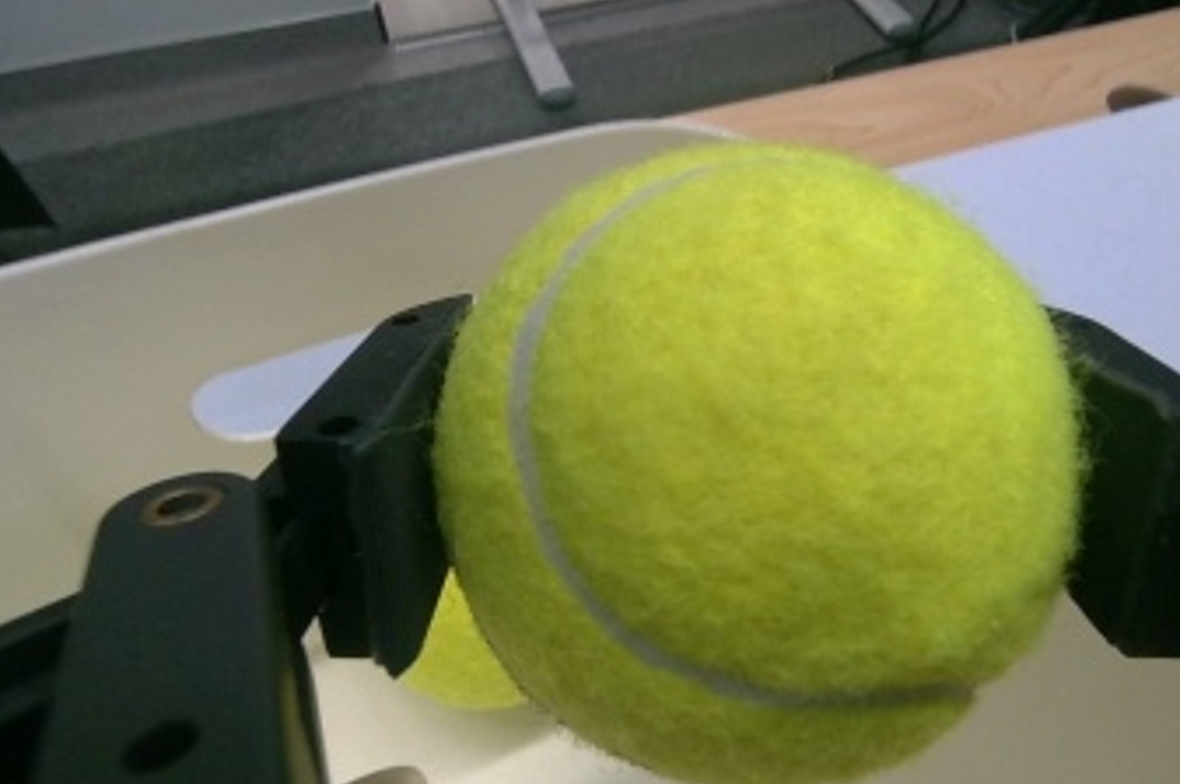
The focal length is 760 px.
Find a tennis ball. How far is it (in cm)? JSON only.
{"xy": [758, 432], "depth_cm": 4.9}
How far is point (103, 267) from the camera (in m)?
0.137
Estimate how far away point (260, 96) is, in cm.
146.1
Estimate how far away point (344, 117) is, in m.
1.443
